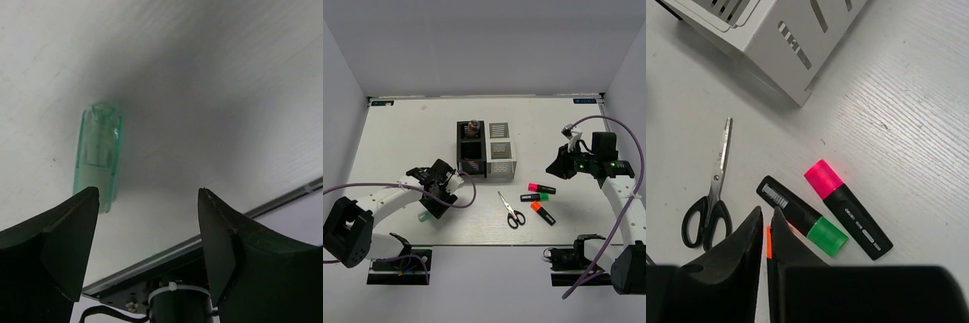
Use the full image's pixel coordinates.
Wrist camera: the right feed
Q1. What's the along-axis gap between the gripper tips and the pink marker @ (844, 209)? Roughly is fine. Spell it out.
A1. Eight centimetres

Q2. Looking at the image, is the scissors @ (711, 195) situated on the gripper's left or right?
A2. Left

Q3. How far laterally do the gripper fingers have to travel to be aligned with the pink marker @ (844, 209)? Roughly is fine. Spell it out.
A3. Seven centimetres to the right

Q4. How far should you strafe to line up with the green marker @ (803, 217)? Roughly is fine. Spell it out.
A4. Three centimetres to the right

